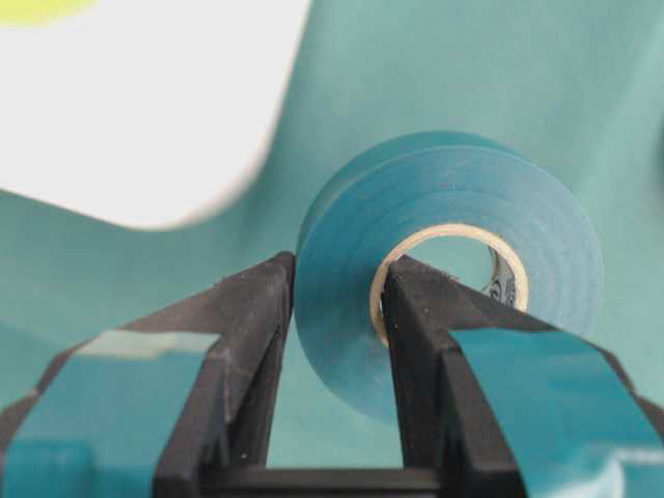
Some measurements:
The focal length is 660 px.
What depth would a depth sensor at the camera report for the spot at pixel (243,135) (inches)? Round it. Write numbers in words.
Seven inches
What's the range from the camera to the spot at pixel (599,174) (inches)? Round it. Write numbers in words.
Nine inches
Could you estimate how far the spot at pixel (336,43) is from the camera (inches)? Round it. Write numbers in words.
Eight inches
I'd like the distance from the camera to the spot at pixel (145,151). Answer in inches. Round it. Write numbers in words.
Eight inches
